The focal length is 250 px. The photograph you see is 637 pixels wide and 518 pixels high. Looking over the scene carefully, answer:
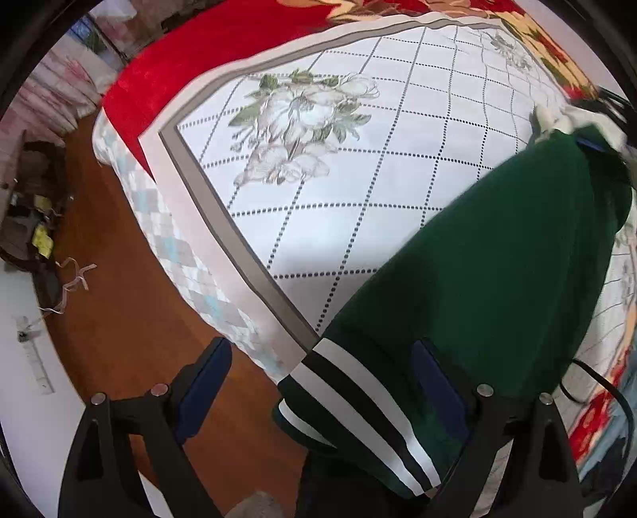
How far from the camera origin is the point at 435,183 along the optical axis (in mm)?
208

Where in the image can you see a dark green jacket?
(498, 279)

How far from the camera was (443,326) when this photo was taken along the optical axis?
14.1 cm

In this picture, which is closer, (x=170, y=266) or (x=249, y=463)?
(x=170, y=266)

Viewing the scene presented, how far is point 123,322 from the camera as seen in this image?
2.215ft

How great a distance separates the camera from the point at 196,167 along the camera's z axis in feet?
0.656

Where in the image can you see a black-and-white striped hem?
[358, 399]

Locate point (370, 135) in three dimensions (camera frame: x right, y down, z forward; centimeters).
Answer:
(4.9, -12.8, 20.5)

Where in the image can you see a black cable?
(608, 386)

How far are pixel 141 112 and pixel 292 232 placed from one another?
27.1cm

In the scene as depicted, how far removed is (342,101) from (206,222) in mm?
180

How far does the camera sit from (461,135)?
213 mm

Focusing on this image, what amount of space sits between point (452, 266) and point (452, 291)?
0.72 inches

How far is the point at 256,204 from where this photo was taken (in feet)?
0.648

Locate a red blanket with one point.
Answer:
[219, 52]

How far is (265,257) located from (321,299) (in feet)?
0.191

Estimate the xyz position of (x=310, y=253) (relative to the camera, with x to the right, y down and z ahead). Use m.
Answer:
(-0.007, -0.012, 0.196)

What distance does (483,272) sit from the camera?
0.482 feet

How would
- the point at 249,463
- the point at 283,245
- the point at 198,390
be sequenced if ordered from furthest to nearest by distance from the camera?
the point at 249,463 → the point at 283,245 → the point at 198,390

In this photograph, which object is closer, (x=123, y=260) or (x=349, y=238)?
(x=349, y=238)

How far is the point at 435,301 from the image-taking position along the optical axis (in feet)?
0.479

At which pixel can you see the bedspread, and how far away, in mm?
[358, 179], 201 mm
